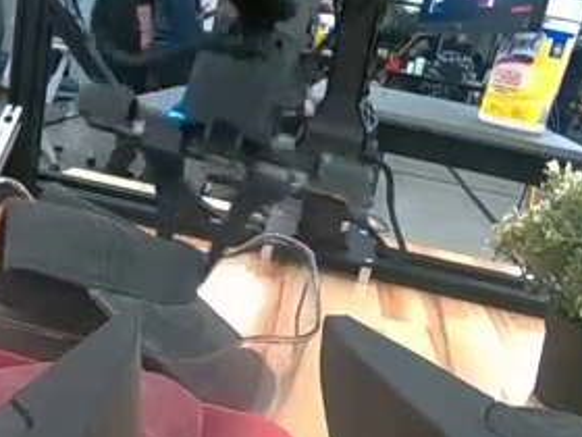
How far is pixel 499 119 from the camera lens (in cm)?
120.6

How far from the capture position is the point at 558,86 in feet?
3.918

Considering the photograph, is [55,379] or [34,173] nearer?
[55,379]

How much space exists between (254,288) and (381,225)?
0.876ft

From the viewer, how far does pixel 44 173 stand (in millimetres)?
804

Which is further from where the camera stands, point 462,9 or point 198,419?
point 462,9

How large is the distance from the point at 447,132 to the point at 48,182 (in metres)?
0.610

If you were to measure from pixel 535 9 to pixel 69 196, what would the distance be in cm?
69.8

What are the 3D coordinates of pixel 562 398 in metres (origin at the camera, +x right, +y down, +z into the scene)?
(0.208, 0.141, 0.568)

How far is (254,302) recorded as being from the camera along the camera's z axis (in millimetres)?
621

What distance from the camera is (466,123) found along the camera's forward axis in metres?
1.140

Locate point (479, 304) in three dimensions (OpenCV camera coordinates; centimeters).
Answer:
(19.9, 9.4, 77.4)

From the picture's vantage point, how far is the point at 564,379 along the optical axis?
0.563 meters

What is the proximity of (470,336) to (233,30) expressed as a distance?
418 millimetres

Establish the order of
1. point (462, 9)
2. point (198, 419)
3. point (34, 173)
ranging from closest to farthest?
point (198, 419) → point (34, 173) → point (462, 9)

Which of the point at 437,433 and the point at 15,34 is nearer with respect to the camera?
the point at 437,433

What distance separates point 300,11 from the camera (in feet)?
1.352

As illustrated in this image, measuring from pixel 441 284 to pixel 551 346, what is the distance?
223mm

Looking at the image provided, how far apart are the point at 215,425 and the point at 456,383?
0.248 metres

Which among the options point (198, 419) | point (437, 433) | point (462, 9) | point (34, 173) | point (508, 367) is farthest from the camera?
point (462, 9)

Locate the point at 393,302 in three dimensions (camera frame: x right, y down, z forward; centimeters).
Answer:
(10.2, 8.7, 72.4)

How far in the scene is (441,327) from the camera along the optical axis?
0.693 m

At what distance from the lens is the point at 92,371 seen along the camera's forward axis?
7.8 cm
